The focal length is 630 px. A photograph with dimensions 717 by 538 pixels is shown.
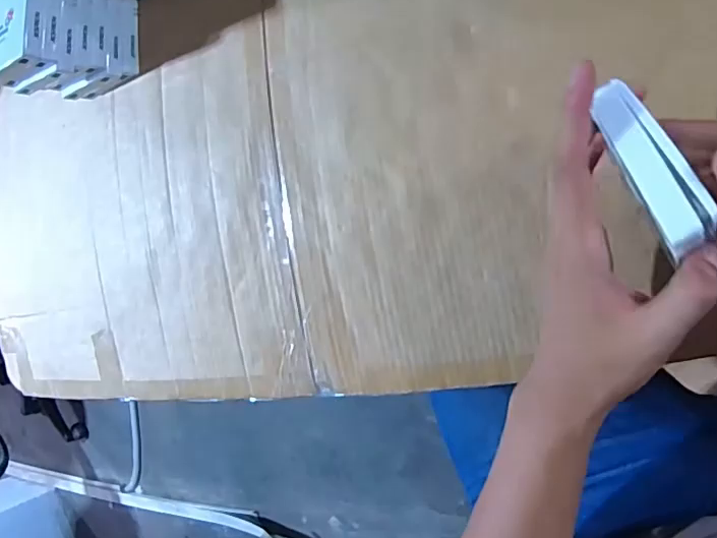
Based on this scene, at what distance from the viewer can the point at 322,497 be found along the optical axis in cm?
147.8

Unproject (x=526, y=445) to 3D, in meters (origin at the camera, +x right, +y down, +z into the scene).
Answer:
(0.090, 0.101, 0.337)

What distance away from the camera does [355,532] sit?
57.65 inches

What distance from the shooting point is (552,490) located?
33.7 centimetres

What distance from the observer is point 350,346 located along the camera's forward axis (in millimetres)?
497

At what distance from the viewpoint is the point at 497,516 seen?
35.4 centimetres

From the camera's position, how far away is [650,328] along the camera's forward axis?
0.273m

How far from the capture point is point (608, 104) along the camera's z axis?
272 mm

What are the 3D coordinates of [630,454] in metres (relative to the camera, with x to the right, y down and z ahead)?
(0.194, 0.142, 0.421)

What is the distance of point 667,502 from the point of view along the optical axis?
1.249ft

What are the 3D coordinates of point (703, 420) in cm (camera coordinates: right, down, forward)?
(24.8, 11.9, 40.5)

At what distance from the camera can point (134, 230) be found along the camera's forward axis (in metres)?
0.612
